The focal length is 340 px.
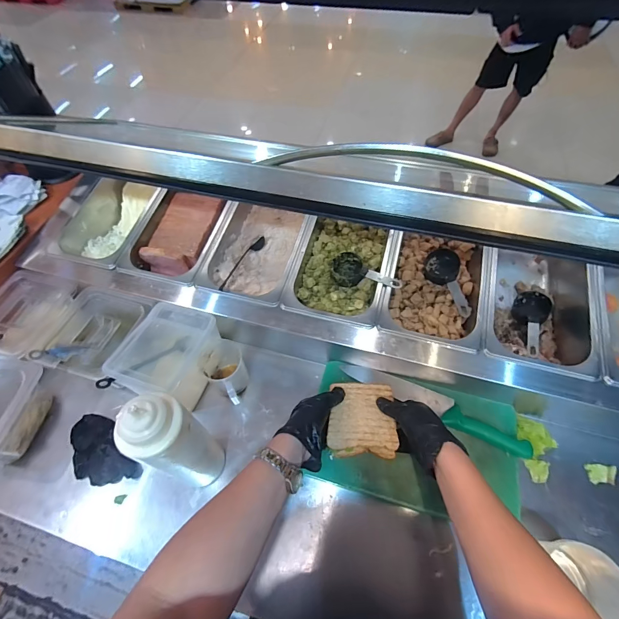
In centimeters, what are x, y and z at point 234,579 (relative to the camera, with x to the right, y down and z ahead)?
(-7.1, 25.7, 32.3)

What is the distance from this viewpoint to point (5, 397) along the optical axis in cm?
59.4

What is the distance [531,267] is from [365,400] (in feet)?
1.627

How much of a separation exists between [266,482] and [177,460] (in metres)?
0.122

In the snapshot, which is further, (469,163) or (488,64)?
(488,64)

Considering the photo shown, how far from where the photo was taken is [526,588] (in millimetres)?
317

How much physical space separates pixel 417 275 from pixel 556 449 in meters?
0.382

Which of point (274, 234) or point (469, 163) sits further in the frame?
point (274, 234)

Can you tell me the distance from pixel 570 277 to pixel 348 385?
0.511 metres

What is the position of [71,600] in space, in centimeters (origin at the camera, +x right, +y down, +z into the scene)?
(-80.2, 97.9, 114.0)

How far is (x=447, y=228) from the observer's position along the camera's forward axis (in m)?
0.403

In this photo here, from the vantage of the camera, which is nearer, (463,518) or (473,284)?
(463,518)

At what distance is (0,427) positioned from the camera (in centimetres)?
54.2

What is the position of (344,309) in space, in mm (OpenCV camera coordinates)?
(66, 0, 646)

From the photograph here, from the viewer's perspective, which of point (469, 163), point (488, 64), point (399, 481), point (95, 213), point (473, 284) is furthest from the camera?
point (488, 64)

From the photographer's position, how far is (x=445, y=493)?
421 mm

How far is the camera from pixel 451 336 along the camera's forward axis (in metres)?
0.600

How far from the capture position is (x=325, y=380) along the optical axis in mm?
634

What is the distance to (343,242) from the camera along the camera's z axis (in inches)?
28.45

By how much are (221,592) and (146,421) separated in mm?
179

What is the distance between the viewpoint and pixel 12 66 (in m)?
0.682

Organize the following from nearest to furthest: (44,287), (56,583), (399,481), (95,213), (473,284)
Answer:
1. (399,481)
2. (473,284)
3. (44,287)
4. (95,213)
5. (56,583)

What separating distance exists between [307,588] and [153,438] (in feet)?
1.069
